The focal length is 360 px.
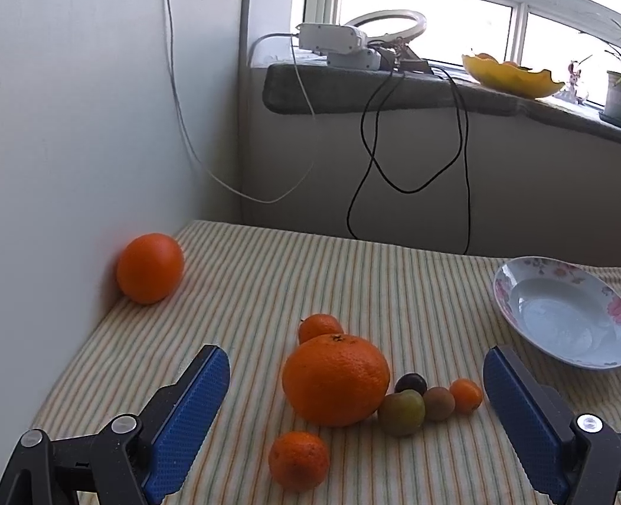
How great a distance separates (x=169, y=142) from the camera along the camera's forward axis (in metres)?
0.403

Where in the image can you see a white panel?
(28,123)

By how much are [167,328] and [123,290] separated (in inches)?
2.44

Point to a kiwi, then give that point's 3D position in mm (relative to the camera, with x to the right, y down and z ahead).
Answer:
[438,403], at (88, 108, 230)

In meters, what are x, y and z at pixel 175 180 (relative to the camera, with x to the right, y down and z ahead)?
(-0.173, -0.090, 0.433)

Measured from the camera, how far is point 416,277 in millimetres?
388

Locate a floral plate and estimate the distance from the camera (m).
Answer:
[566, 310], 0.326 m

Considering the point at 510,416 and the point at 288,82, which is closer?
the point at 510,416

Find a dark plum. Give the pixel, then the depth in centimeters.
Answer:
[409, 383], 25.0 centimeters

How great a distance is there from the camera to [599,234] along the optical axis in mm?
564

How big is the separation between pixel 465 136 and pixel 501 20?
2.983 ft

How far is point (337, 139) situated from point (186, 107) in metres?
0.257

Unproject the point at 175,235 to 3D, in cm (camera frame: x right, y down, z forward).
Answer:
(-17.5, -2.1, 44.7)

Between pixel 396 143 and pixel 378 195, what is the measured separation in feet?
0.321

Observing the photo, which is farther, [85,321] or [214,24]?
[214,24]

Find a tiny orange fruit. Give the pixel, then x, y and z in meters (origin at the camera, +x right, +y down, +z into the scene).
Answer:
(466,394), at (0.113, 0.106, 0.238)

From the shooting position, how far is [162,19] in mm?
317

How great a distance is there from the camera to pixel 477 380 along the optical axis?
0.269m

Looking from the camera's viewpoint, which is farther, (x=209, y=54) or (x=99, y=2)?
(x=209, y=54)

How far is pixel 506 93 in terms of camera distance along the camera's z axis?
501 millimetres

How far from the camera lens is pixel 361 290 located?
14.51 inches

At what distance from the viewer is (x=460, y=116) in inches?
20.33

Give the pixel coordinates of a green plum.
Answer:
(401, 411)
